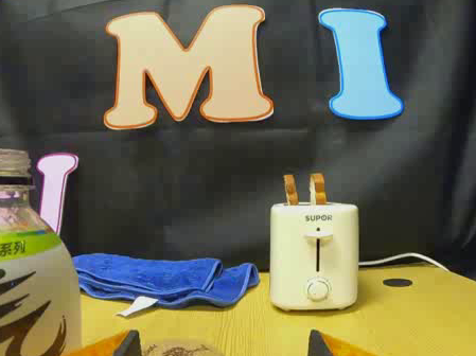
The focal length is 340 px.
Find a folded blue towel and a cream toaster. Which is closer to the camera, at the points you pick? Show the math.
Folded blue towel: at (162, 276), depth ~ 48.0 cm
Cream toaster: at (314, 251), depth ~ 34.7 cm
Depths: 34.7 < 48.0
Closer to the camera: cream toaster
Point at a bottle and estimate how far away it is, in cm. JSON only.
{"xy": [9, 288], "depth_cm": 9.2}
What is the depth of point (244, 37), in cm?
54.9
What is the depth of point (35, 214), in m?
0.120
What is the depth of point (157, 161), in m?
0.589
